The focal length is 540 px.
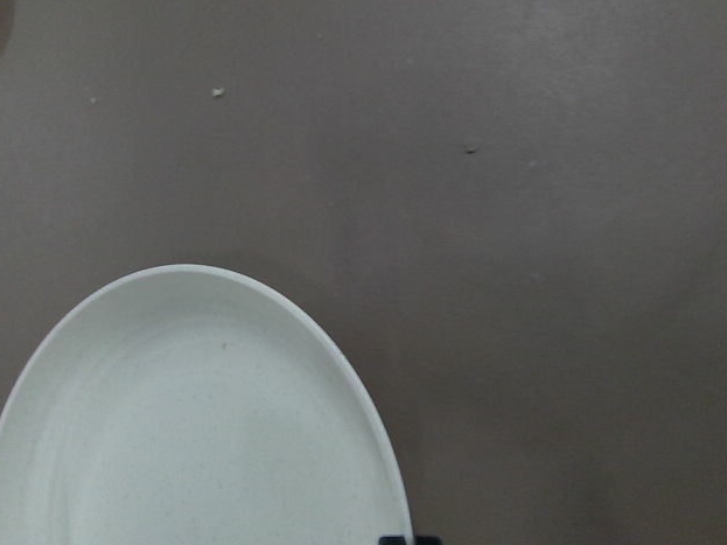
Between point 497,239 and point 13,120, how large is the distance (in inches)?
10.96

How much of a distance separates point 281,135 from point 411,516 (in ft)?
0.552

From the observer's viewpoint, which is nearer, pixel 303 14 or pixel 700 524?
pixel 700 524

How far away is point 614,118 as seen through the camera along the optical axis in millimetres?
201

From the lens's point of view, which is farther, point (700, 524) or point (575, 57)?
point (575, 57)

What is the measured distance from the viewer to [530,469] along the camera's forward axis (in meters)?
0.187

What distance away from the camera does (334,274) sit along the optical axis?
22.4cm

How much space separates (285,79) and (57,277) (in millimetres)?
152

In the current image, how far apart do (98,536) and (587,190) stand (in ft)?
0.810

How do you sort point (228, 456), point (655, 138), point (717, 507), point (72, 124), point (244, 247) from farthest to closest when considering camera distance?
point (72, 124) → point (244, 247) → point (228, 456) → point (655, 138) → point (717, 507)

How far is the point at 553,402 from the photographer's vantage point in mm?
189

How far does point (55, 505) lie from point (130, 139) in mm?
175

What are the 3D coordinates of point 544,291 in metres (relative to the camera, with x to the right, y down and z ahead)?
(0.066, 0.007, 0.197)

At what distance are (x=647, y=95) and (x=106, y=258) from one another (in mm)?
248

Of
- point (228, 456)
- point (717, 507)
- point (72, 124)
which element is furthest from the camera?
point (72, 124)

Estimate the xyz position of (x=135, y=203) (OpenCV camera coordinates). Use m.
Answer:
(-0.112, -0.034, 0.267)

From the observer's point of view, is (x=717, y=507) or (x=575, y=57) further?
(x=575, y=57)

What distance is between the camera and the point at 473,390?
0.649ft

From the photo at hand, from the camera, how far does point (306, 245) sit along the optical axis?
232 mm

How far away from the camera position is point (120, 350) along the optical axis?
231 millimetres

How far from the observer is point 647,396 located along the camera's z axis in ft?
0.592

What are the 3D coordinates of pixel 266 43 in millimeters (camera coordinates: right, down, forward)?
(-46, -110, 259)

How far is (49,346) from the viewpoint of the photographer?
227 millimetres
